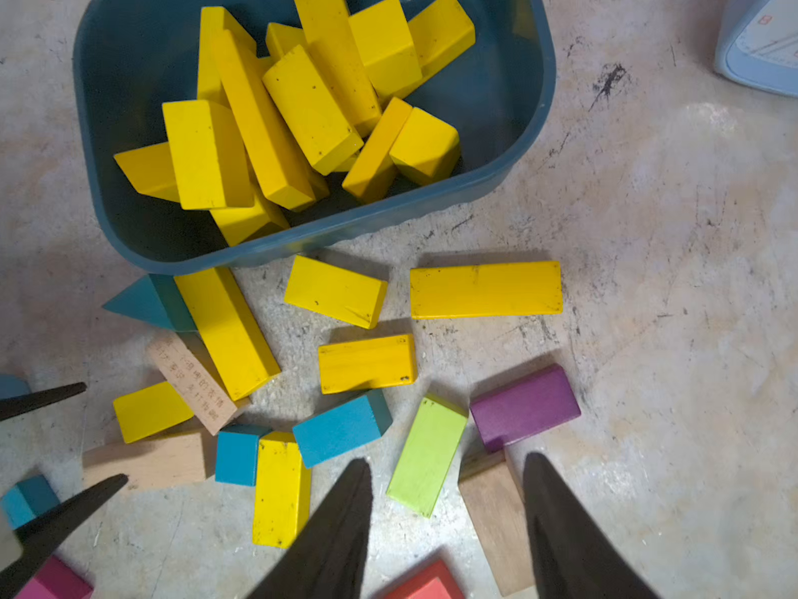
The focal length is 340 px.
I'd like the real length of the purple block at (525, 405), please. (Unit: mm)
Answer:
About 58 millimetres.
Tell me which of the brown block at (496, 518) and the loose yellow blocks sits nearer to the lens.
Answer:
The brown block.
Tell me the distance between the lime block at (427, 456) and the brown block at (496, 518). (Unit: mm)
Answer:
About 49 millimetres.
